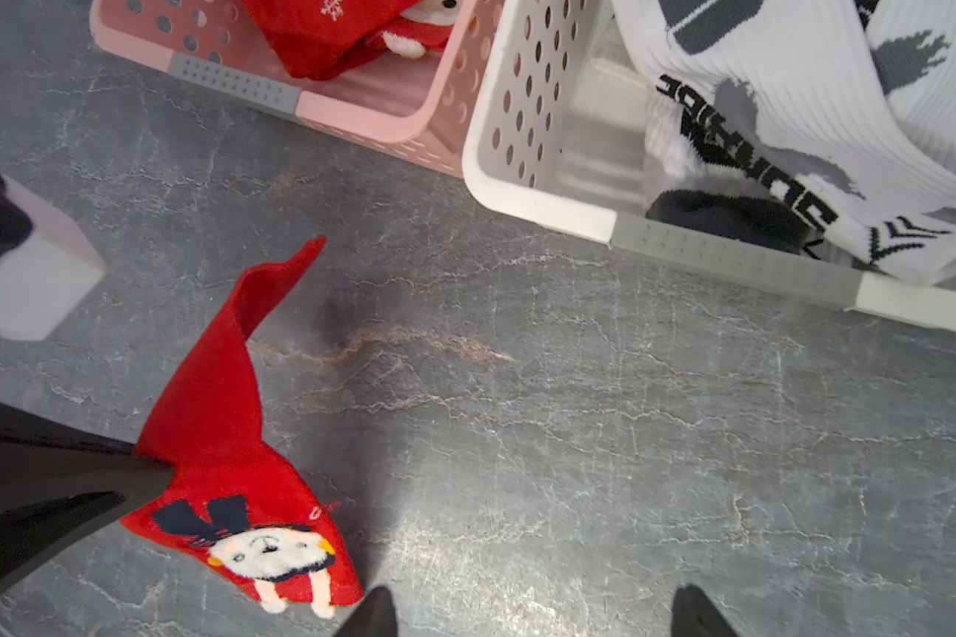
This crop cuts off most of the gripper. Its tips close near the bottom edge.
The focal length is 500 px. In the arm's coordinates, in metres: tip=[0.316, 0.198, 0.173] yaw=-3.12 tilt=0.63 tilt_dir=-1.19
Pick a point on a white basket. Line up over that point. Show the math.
White basket: pixel (531, 201)
Where the gripper would land: (613, 483)
Error right in the image ≈ -0.021 m
Error up in the image ≈ 0.108 m
Image right, in the arm's axes = (cos(yaw), sin(yaw)) = (cos(-3.12), sin(-3.12)) = (-1.000, -0.022)
Image up, in the arm's axes = (-sin(yaw), cos(yaw)) = (0.022, -1.000)
Move = error right · image right + error up · image up = -0.021 · (-1.000, -0.022) + 0.108 · (0.022, -1.000) = (0.023, -0.108) m
Goal = tip + move = (0.316, 0.198) + (0.023, -0.108) = (0.339, 0.090) m
Distance to move = √(0.023² + (-0.108)²) = 0.110 m
Already lined up (within 0.02 m)? 0.110 ≥ 0.02, so no
